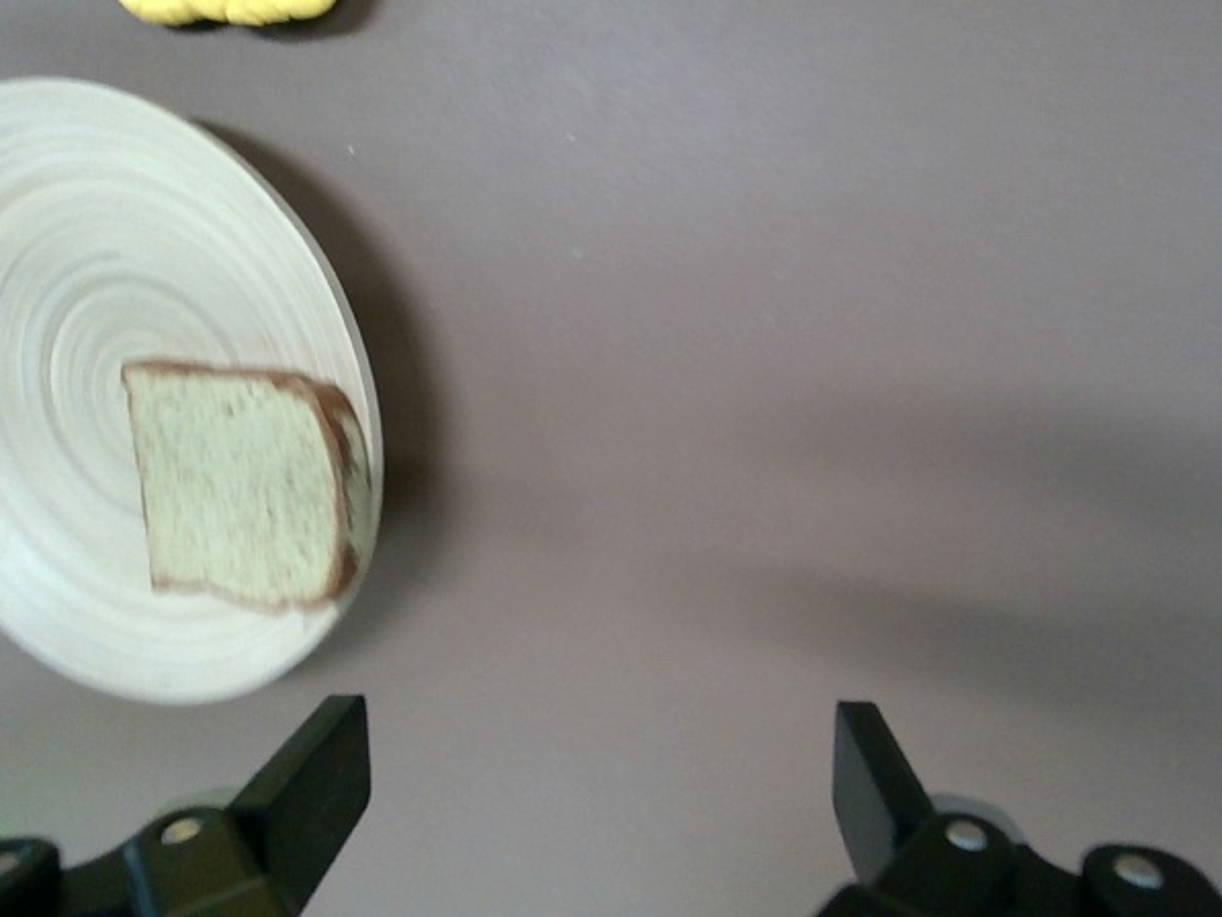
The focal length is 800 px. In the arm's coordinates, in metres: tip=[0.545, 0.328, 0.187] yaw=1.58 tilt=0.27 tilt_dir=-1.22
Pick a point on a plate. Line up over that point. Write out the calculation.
Plate: pixel (148, 246)
Going straight down, the gripper lands at: (741, 479)
Gap right in the image ≈ -0.281 m
Gap up in the image ≈ 0.104 m
Image right, in the arm's axes = (cos(yaw), sin(yaw)) = (cos(1.58), sin(1.58)) = (-0.009, 1.000)
Image up, in the arm's axes = (-sin(yaw), cos(yaw)) = (-1.000, -0.009)
Move = gap right × image right + gap up × image up = -0.281 × (-0.009, 1.000) + 0.104 × (-1.000, -0.009) = (-0.101, -0.282) m
Goal = tip + move = (0.545, 0.328) + (-0.101, -0.282) = (0.444, 0.046) m
Length of the move = √((-0.101)² + (-0.282)²) = 0.300 m
Lined up already (within 0.02 m)? 0.300 ≥ 0.02, so no
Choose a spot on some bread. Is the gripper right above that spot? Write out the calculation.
Bread: pixel (252, 457)
Going straight down, the gripper lands at: (741, 479)
Gap right in the image ≈ -0.211 m
Gap up in the image ≈ 0.010 m
Image right, in the arm's axes = (cos(yaw), sin(yaw)) = (cos(1.58), sin(1.58)) = (-0.009, 1.000)
Image up, in the arm's axes = (-sin(yaw), cos(yaw)) = (-1.000, -0.009)
Move = gap right × image right + gap up × image up = -0.211 × (-0.009, 1.000) + 0.010 × (-1.000, -0.009) = (-0.008, -0.211) m
Goal = tip + move = (0.545, 0.328) + (-0.008, -0.211) = (0.537, 0.117) m
Length of the move = √((-0.008)² + (-0.211)²) = 0.211 m
Lined up (within 0.02 m)? 0.211 ≥ 0.02, so no
